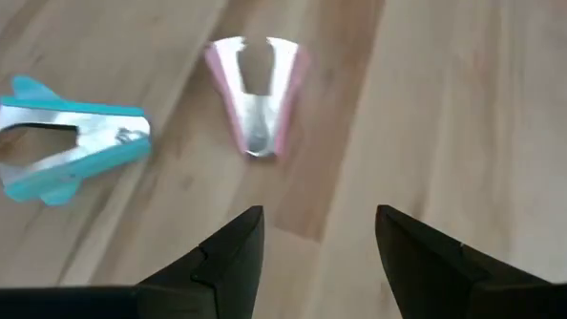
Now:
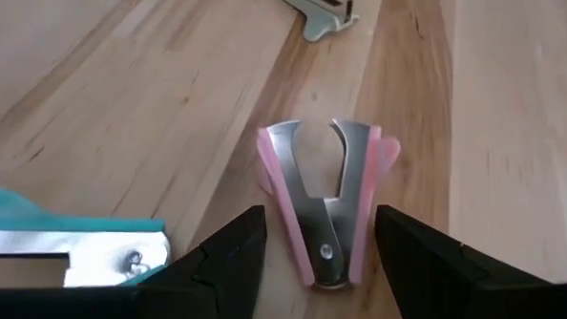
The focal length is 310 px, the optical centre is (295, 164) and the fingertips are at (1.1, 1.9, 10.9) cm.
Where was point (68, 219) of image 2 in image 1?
[77, 104]
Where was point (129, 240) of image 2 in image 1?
[119, 120]
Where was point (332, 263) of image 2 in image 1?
[262, 140]
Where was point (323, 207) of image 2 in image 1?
[256, 101]
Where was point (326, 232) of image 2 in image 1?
[259, 119]
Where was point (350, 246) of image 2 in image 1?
[275, 129]
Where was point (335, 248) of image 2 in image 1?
[264, 130]
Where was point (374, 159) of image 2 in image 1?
[299, 70]
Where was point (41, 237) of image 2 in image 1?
[58, 114]
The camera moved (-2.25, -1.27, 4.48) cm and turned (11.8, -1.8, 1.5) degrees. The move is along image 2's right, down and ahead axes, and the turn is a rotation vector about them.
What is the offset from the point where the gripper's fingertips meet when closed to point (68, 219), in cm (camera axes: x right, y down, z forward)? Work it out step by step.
Same point in image 1: (77, 104)
Lens distortion: small
Without the rotation = (77, 104) rotated by (-11.8, 1.8, -1.5) degrees = (94, 175)
Shift in y = 175 − 219 = -44 px
Pixels from centre = 175 − 164 = 11 px
Depth = (focal length × move down − pixels from centre × move ahead) / shift = (310 × (-1.27) − 11 × 4.48) / (-44) = (-393.7 − 49.28) / (-44) = -442.98 / (-44) = 10.1 cm
Right of the camera = (x − centre x) × depth / focal length = (68 − 295) × 10.1 / 310 = -7.4 cm
Down from the camera = (y − centre y) × depth / focal length = (219 − 164) × 10.1 / 310 = 1.8 cm
Offset = (right, down, depth) − fingertips = (-7.4, 1.8, 10.1) − (1.1, 1.9, 10.9) = (-8.5, -0.1, -0.8) cm
Is that point where the fingertips would close? no
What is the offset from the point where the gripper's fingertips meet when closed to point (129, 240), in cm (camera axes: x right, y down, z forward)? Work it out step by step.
Same point in image 1: (119, 120)
Lens distortion: small
Without the rotation = (119, 120) rotated by (-11.8, 1.8, -1.5) degrees = (132, 189)
Shift in y = 189 − 240 = -51 px
Pixels from centre = 189 − 164 = 25 px
Depth = (focal length × move down − pixels from centre × move ahead) / shift = (310 × (-1.27) − 25 × 4.48) / (-51) = (-393.7 − 112) / (-51) = -505.7 / (-51) = 9.9 cm
Right of the camera = (x − centre x) × depth / focal length = (129 − 295) × 9.9 / 310 = -5.3 cm
Down from the camera = (y − centre y) × depth / focal length = (240 − 164) × 9.9 / 310 = 2.4 cm
Offset = (right, down, depth) − fingertips = (-5.3, 2.4, 9.9) − (1.1, 1.9, 10.9) = (-6.4, 0.5, -1.0) cm
Is that point where the fingertips would close? no
